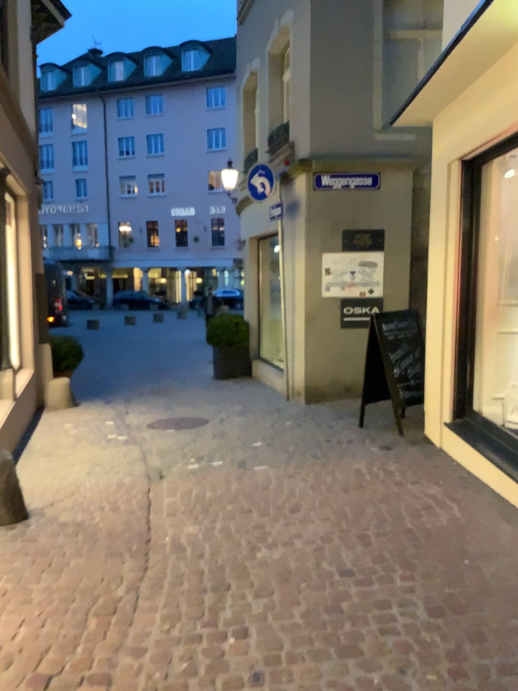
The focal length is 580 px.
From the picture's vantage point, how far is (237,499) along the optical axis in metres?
4.12

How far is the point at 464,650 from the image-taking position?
2.23 meters

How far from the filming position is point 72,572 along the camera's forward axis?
299cm

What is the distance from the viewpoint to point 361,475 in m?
4.58

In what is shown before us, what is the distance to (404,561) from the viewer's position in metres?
3.01

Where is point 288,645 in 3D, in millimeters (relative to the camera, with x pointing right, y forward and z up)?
(123, 2311, -1226)

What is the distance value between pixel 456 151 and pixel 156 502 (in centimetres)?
350

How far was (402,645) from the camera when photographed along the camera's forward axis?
2277mm

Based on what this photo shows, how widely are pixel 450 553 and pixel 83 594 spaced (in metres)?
1.89

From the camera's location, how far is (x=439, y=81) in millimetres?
4293

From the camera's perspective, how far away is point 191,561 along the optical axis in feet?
10.3

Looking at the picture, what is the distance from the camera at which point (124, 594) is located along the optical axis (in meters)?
2.78

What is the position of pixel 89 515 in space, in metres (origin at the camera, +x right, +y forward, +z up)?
(-1.12, 3.82, -1.17)

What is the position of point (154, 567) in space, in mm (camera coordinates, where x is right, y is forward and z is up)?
(-554, 3078, -1217)

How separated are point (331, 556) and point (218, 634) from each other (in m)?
0.91
